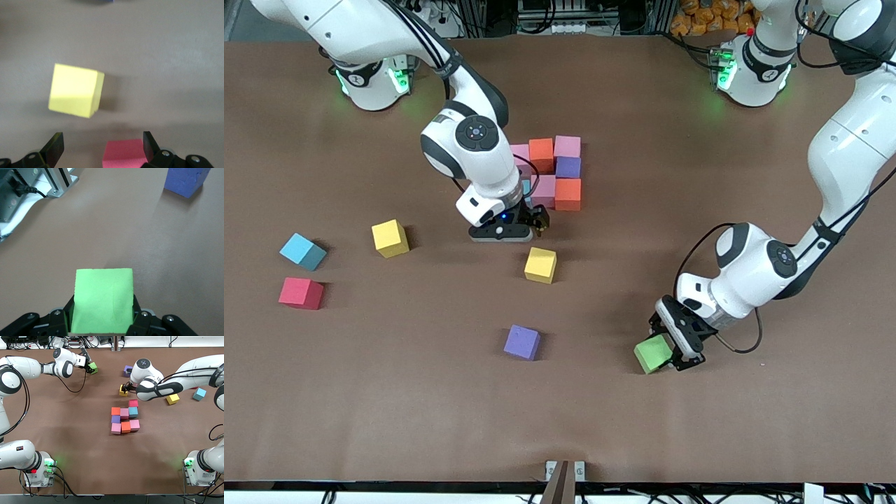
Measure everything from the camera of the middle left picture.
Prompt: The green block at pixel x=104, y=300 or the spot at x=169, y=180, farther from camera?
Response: spot at x=169, y=180

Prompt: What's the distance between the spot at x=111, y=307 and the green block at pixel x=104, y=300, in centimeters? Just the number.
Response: 1.0

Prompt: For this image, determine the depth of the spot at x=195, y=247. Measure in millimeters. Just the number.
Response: 223

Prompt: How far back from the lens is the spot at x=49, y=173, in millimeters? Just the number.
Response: 291

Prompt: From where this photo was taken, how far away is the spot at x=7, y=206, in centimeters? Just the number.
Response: 31.7

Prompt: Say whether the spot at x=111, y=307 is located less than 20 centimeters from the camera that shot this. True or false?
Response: True.

